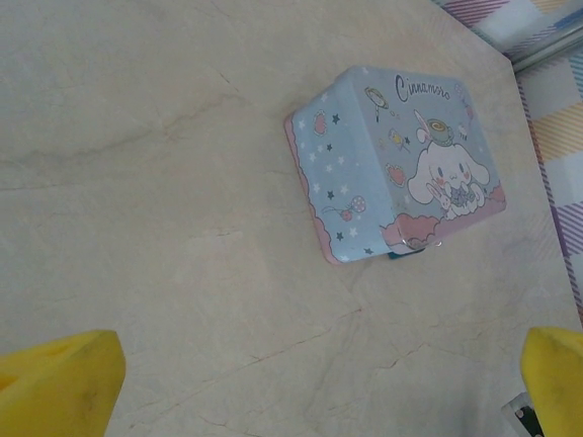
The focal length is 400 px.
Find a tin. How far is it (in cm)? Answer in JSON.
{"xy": [400, 158], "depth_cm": 26.8}
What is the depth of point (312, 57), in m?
0.36
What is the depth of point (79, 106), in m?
0.21
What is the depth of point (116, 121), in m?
0.23
